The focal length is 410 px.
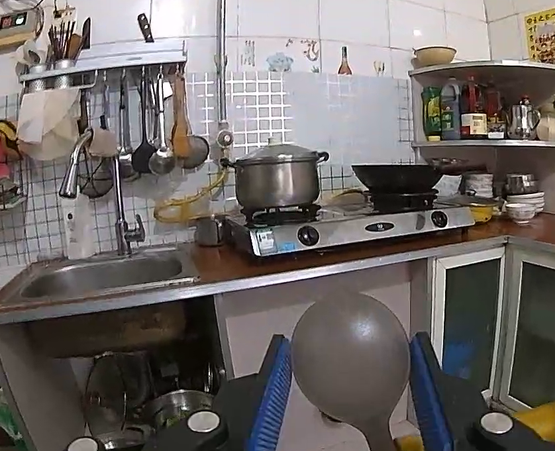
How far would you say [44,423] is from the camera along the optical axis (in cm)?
91.7

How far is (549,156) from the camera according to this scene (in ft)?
4.92

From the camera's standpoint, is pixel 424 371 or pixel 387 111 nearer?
pixel 424 371

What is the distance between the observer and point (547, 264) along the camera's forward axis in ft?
3.27

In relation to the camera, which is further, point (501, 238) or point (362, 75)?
point (362, 75)

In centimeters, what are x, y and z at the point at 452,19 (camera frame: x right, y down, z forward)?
(80.8, -102.8, 169.0)

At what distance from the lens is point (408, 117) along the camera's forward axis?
1.68 metres

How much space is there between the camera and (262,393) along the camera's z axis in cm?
8.4

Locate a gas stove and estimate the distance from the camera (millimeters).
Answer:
(348, 228), 1070 millimeters

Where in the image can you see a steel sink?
[104,278]

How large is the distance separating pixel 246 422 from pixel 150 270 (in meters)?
1.06

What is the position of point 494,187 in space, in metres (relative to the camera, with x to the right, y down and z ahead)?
(1.021, -0.192, 1.746)

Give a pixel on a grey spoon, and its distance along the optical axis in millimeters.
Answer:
[350,364], 103 millimeters

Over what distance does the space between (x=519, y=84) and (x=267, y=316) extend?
1.48 metres

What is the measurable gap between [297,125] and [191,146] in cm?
42.2

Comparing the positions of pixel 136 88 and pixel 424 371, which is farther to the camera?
pixel 136 88

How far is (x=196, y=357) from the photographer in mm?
1334

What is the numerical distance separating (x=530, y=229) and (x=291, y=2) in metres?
1.25

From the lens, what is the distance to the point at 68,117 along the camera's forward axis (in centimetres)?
116.6

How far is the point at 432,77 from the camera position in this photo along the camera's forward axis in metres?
1.59
